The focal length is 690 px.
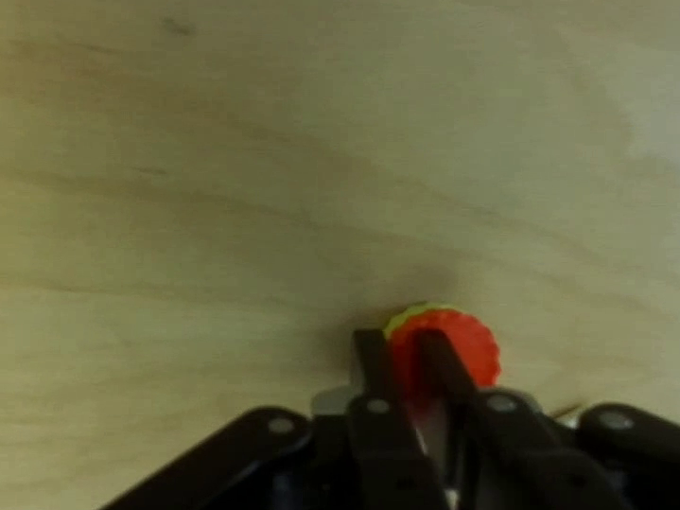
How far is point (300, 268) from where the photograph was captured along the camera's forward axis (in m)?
0.170

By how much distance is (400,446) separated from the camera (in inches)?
4.39

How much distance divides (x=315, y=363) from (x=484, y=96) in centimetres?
7.8

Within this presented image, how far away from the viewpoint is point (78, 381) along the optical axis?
0.158 m

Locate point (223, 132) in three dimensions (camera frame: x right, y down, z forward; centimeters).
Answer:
(-2.7, -2.8, 15.8)

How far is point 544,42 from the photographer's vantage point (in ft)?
0.585

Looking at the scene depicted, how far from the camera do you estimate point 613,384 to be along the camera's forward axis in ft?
0.681

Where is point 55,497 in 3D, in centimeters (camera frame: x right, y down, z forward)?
(-7.0, 5.9, 16.2)

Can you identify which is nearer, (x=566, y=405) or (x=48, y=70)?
(x=48, y=70)

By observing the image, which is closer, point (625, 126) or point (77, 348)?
point (77, 348)

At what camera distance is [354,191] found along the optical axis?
0.170 meters

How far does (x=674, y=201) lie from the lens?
7.88 inches

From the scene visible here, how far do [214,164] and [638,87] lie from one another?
112 millimetres

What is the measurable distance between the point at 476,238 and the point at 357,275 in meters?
0.033

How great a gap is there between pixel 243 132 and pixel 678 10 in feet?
0.380

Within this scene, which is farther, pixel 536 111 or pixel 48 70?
pixel 536 111

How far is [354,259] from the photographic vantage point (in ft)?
0.571
